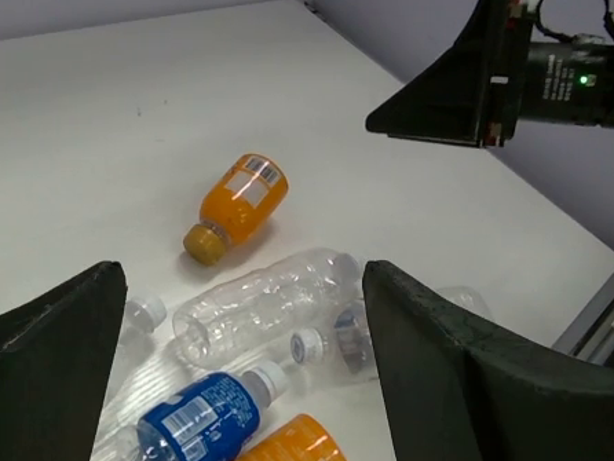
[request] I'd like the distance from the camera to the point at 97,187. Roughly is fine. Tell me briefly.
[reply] It's 0.54 m away.
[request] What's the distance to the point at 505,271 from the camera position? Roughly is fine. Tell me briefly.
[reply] About 0.67 m.
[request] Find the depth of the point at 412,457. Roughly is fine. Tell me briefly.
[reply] About 0.11 m.
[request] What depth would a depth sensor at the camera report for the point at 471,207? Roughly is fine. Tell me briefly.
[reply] About 0.74 m.
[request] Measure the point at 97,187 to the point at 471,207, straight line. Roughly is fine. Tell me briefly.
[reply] 0.48 m
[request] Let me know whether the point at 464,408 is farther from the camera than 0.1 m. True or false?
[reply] false
